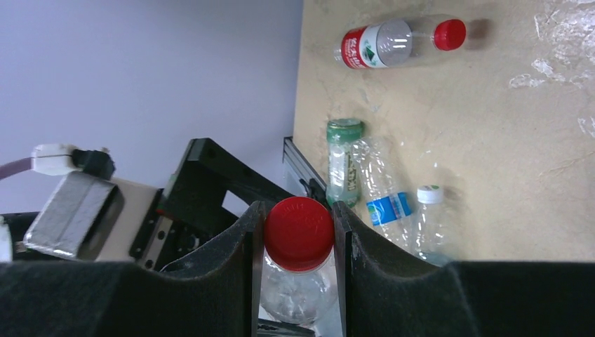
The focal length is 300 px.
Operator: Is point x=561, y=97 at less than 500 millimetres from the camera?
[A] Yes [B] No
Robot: A
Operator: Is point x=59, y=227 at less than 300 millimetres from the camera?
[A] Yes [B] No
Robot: A
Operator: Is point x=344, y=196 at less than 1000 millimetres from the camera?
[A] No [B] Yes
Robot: B
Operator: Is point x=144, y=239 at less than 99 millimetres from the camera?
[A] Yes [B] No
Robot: B
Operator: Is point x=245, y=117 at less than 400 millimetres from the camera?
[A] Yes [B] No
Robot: B
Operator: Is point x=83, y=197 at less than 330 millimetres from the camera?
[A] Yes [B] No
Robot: A
